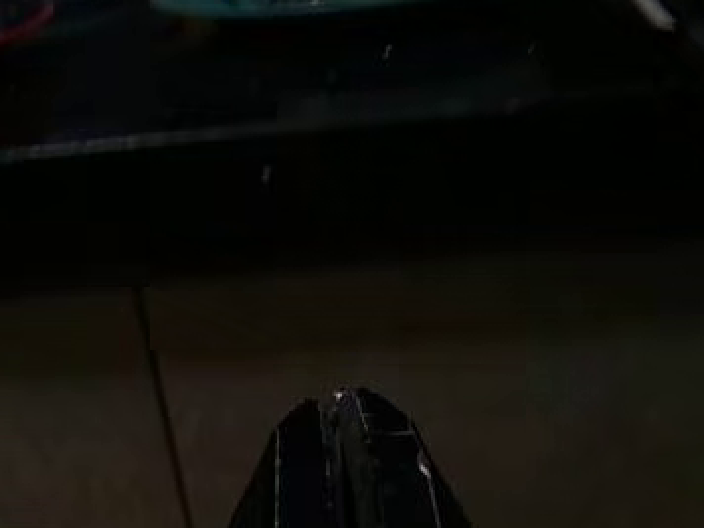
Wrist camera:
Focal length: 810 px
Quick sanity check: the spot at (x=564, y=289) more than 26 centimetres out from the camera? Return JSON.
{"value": true}
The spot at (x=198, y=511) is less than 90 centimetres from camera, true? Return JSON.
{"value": true}
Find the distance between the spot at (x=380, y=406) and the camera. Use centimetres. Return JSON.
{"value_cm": 9.7}
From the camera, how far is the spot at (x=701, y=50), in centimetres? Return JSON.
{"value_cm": 30.6}
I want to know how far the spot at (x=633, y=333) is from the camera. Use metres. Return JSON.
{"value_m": 0.333}
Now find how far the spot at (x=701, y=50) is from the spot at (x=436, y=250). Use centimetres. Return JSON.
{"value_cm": 11.8}
